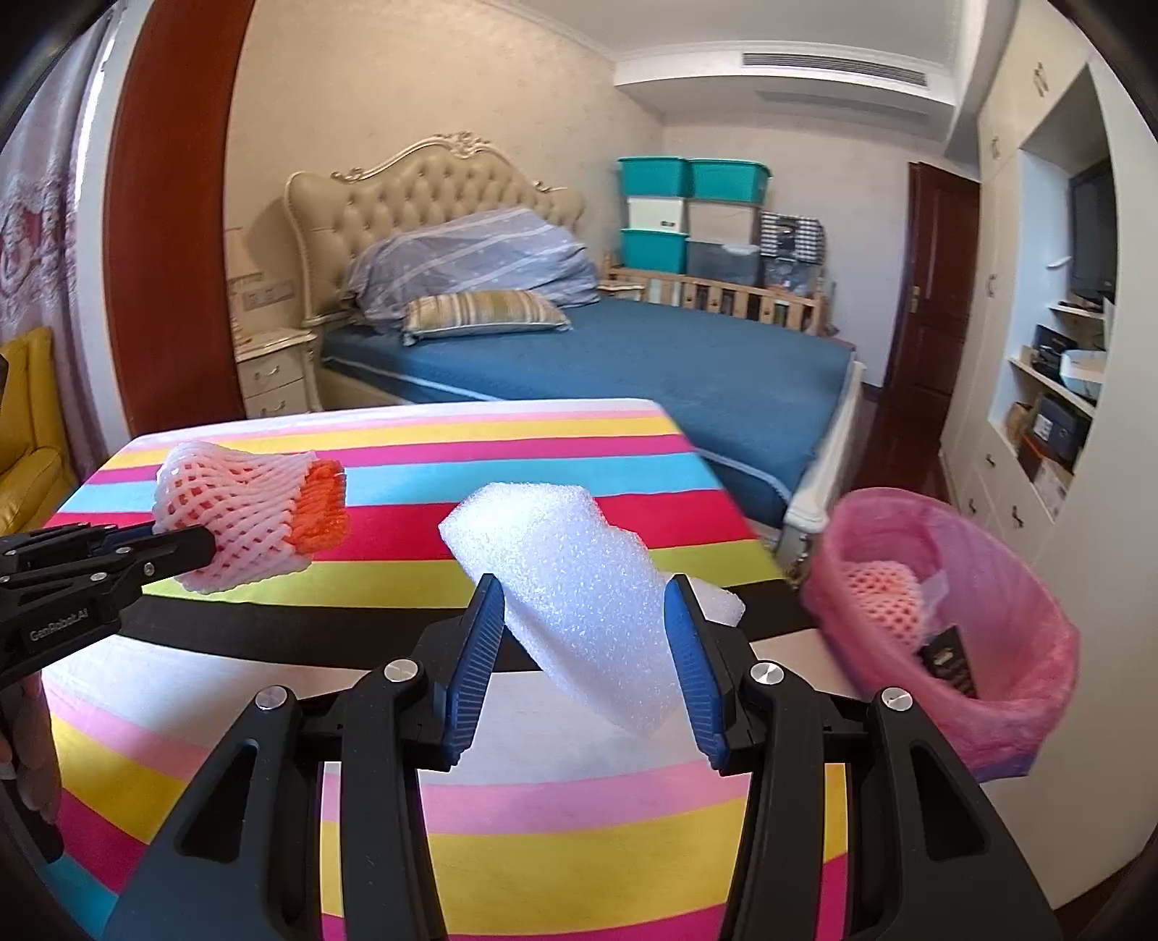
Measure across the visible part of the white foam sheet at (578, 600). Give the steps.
True span ≈ 5.0 cm
Endpoints: (522, 645), (645, 547)
Apparent span = √((645 - 522)² + (645 - 547)²) = 157 px
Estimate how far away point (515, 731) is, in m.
0.177
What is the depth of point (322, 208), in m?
1.486
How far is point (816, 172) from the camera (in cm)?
279.7
